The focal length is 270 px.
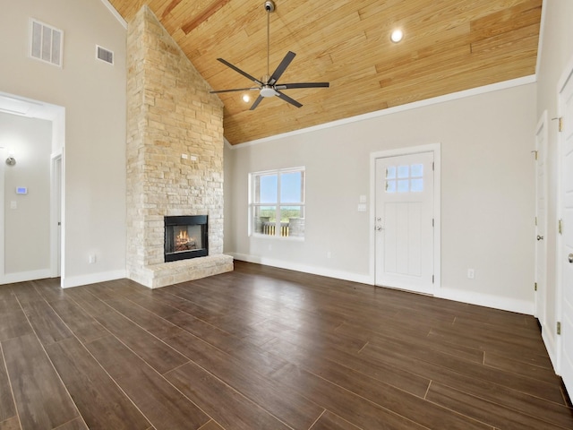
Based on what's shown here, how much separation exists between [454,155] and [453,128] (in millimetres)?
372

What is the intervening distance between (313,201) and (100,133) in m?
3.92

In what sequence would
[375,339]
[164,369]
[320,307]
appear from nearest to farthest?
[164,369]
[375,339]
[320,307]

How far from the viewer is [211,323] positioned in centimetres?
291

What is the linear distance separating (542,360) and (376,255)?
2357 mm

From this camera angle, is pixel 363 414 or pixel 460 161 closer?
pixel 363 414

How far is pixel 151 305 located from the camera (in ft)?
11.3

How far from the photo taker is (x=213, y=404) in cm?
171

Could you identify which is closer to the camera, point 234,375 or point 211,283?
point 234,375

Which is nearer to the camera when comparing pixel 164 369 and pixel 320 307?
pixel 164 369

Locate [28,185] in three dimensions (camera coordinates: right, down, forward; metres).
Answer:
(-4.42, -0.50, 4.54)

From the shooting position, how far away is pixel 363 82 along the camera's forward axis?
398cm

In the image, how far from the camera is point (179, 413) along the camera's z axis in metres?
1.63

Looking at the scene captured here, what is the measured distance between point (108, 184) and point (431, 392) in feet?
17.1

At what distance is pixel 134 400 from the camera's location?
173cm

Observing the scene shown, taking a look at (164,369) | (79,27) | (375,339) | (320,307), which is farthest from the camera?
(79,27)

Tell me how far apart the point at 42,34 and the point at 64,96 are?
33.2 inches

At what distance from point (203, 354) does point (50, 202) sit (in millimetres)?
4515

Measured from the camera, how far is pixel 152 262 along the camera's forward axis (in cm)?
453

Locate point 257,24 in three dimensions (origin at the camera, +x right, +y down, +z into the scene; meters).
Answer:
(-0.42, -2.75, 3.84)

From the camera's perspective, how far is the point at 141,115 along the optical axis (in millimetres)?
4457

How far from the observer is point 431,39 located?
126 inches

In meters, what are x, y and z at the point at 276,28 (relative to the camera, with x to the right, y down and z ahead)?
(-0.15, -2.65, 3.77)
